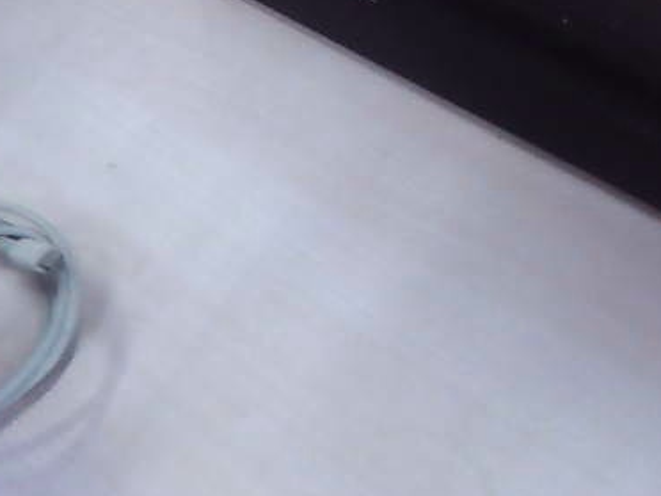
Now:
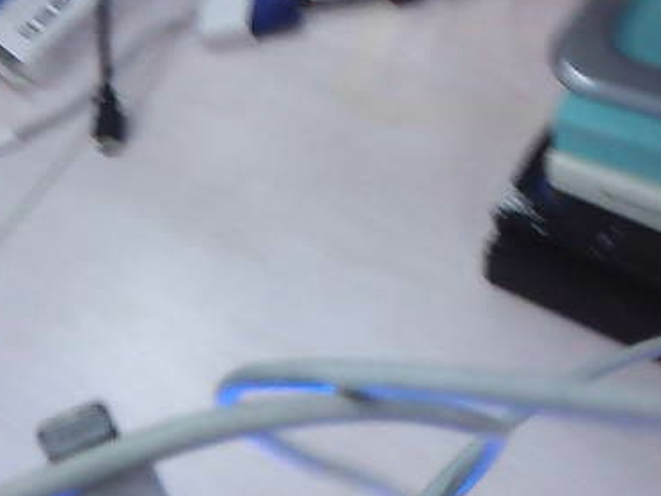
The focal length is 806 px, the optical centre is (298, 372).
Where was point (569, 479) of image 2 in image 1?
[285, 245]
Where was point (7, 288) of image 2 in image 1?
out of view
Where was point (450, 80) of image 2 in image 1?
out of view
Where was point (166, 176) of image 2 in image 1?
out of view
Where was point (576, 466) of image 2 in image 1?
[296, 228]
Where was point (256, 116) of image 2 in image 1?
out of view
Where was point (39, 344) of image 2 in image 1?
out of view
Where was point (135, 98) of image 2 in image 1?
out of view
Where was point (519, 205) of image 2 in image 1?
out of view
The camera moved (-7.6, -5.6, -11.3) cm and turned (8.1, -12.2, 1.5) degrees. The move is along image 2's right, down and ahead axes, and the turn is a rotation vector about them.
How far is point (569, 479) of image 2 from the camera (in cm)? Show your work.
Same point in image 1: (285, 245)
Lens distortion: small
With the camera's turn undone = (285, 245) rotated by (-8.1, 12.2, -1.5) degrees = (456, 357)
Parallax in y = 357 − 479 = -122 px
Pixels from centre = 357 − 372 = -15 px
Depth = (focal length × move down − pixels from centre × move ahead) / parallax = (806 × (-5.6) − (-15) × (-11.3)) / (-122) = (-4513.6 − 169.5) / (-122) = -4683.1 / (-122) = 38.4 cm
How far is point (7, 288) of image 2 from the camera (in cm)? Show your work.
Same point in image 1: out of view, so can't triangulate
Depth ≈ 55.0 cm
